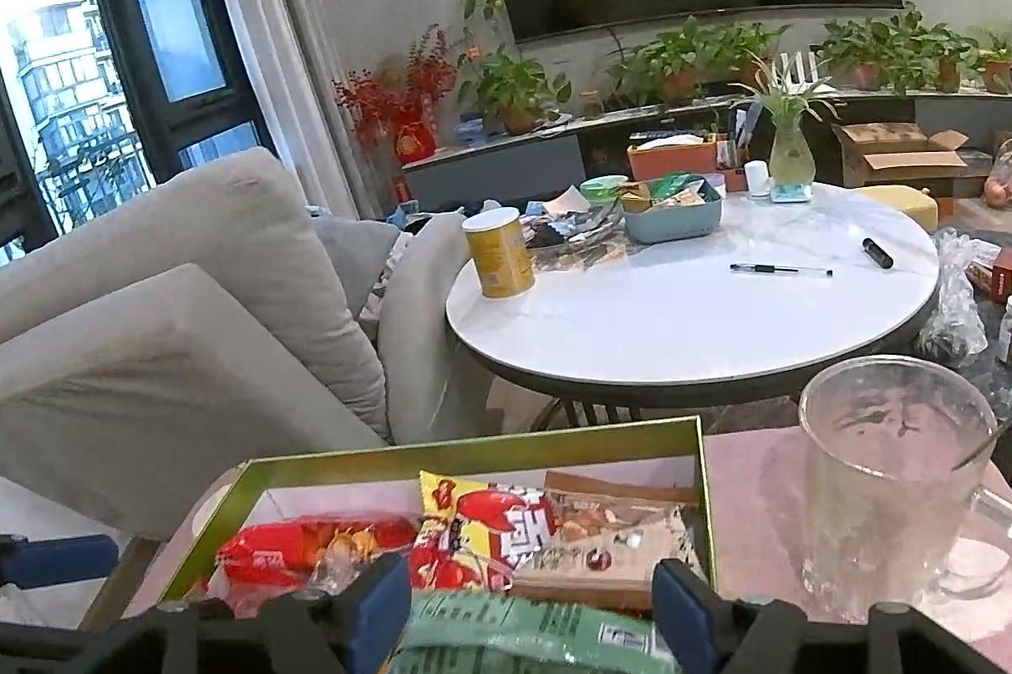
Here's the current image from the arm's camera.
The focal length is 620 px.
Q1. Width of the yellow can at pixel column 500, row 253 please. (in centimetres)
A1. Approx. 8.1 centimetres

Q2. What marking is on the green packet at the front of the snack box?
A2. A barcode on a white patch

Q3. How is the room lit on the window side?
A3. By bright daylight through the window

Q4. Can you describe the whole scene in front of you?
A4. You are in a living room, facing an open box of packaged snacks on a pink surface with a clear glass mug beside it. Beyond it is a white round-looking table holding pens, a yellow canister and a blue-grey bin, with a grey sofa to the left. Potted green plants line a low cabinet at the back, and a window lets in light on the left.

